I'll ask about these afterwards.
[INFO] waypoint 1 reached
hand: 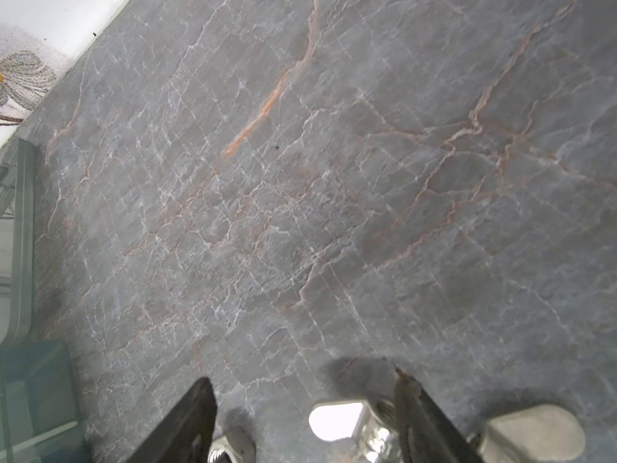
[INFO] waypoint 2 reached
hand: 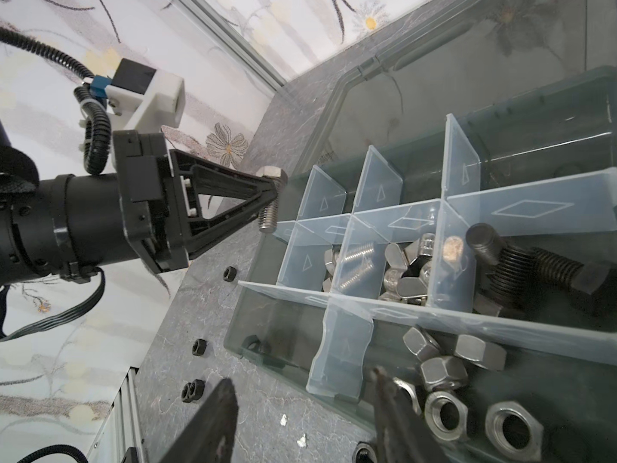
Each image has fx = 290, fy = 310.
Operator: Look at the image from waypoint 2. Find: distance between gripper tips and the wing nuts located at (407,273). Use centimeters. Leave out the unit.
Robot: 15.1
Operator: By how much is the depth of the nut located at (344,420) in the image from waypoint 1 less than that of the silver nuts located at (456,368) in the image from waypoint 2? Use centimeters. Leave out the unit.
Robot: 4.9
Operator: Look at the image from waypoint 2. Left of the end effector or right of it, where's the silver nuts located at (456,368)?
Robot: right
